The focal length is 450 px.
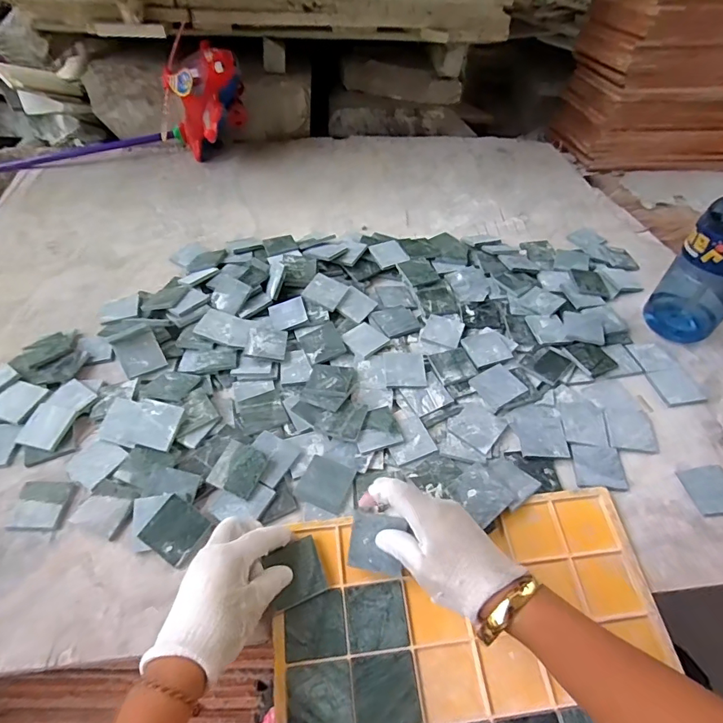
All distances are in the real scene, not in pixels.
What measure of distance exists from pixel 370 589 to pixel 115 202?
30.56 inches

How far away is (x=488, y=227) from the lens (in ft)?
2.504

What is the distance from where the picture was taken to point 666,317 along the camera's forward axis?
0.597 m

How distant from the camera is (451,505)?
0.354 m

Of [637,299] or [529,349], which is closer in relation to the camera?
[529,349]

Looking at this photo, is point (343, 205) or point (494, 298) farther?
point (343, 205)

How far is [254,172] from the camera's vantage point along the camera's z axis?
87.0cm

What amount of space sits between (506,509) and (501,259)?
1.280 ft

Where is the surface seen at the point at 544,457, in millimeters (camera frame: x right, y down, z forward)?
(192, 101, 471)

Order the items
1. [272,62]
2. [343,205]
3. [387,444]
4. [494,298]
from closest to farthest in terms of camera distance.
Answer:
[387,444] → [494,298] → [343,205] → [272,62]

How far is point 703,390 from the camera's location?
535 mm

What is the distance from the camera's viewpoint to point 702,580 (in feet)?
1.331

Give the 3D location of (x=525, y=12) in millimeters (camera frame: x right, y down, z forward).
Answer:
(394, -836, 1077)

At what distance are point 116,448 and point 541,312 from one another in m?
0.541

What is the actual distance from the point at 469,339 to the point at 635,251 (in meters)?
0.372

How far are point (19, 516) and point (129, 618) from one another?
16.2 cm

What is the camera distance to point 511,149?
952 millimetres

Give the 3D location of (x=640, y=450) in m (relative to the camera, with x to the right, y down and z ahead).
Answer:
(0.301, 0.096, 0.483)

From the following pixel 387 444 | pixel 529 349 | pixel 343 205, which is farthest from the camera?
pixel 343 205

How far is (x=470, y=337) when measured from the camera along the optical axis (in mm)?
573

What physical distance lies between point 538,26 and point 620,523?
1180 millimetres

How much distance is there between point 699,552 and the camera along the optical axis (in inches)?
16.57

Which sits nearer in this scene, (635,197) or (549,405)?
(549,405)
